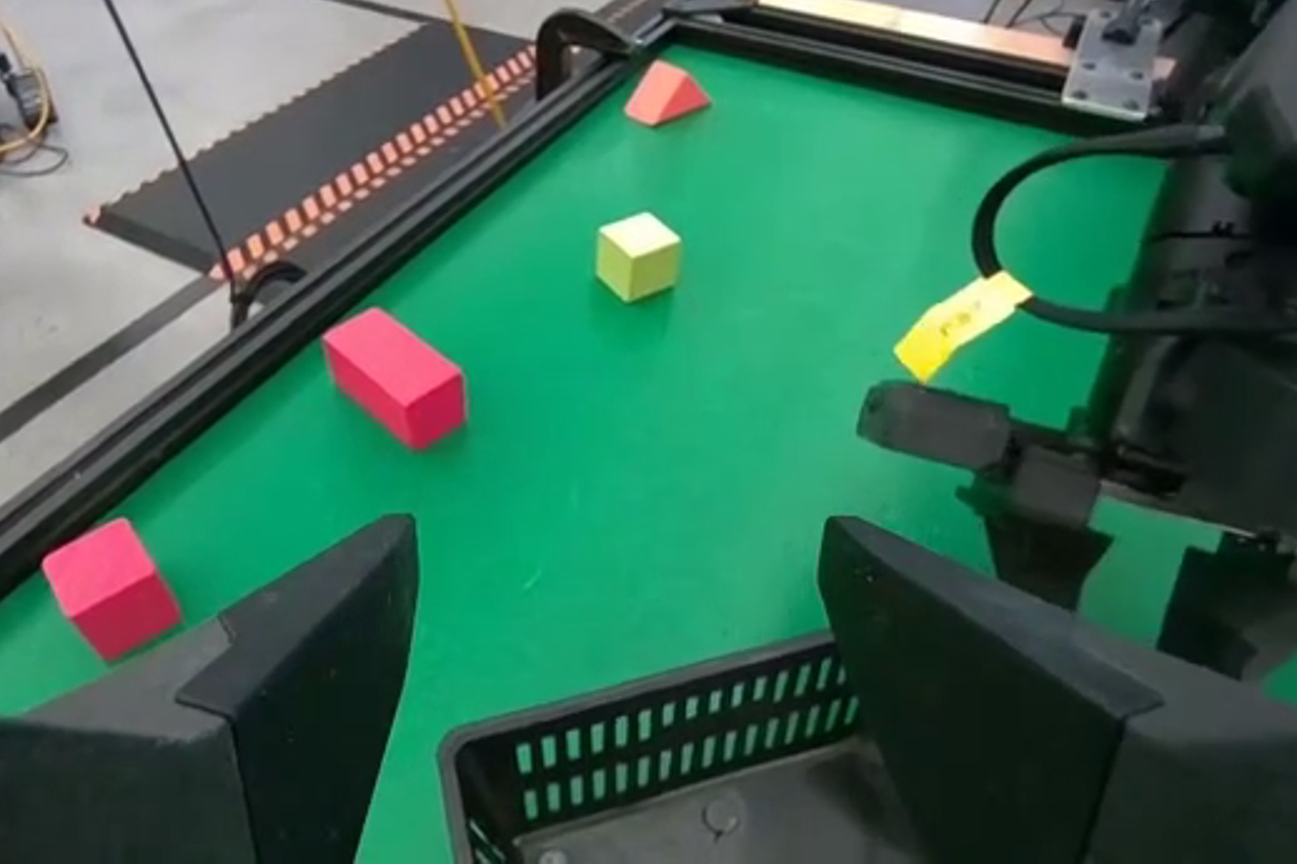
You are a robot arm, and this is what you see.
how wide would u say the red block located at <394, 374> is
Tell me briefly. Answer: 3.8 centimetres or so.
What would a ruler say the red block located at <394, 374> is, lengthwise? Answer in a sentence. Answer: I'd guess 7.0 centimetres.
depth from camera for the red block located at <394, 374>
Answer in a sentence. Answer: It's roughly 34.2 centimetres from the lens.
